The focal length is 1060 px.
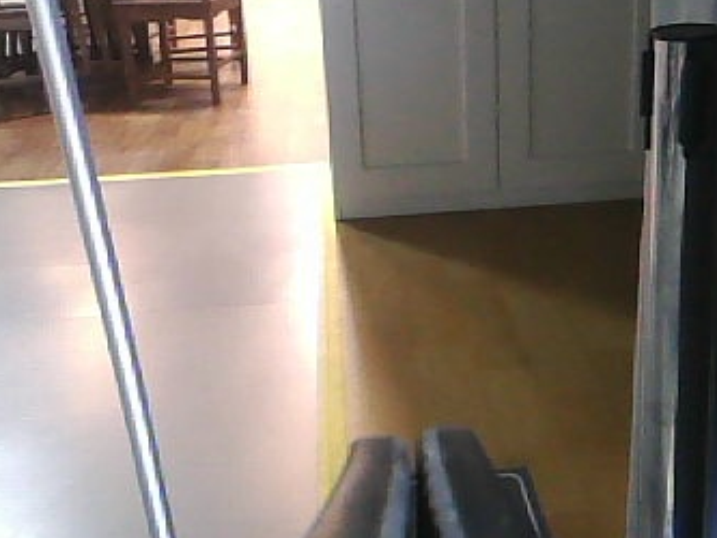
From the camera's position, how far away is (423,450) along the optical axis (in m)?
0.114

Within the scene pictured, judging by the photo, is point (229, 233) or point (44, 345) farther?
point (229, 233)

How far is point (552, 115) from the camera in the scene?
2.961 meters

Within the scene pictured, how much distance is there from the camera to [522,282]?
2.544 metres

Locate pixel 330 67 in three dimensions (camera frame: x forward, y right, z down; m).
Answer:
(2.879, -0.076, -0.549)

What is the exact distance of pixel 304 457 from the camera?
1942mm

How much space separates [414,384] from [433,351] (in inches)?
5.57

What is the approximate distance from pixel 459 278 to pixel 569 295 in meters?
0.283

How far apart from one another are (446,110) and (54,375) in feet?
4.196

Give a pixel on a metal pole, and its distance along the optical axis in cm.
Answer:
(110,308), 99.7 cm

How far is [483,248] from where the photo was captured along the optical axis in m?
2.754

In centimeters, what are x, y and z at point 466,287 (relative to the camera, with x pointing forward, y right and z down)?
(254.9, 25.9, 4.4)

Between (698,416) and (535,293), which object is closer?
(698,416)

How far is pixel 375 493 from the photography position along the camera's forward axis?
10.1 cm

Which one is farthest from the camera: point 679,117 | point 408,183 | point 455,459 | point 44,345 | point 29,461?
point 408,183

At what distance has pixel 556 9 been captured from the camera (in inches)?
112.05

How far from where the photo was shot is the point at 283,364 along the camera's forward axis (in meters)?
2.277

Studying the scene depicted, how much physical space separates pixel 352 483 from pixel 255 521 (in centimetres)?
172.5
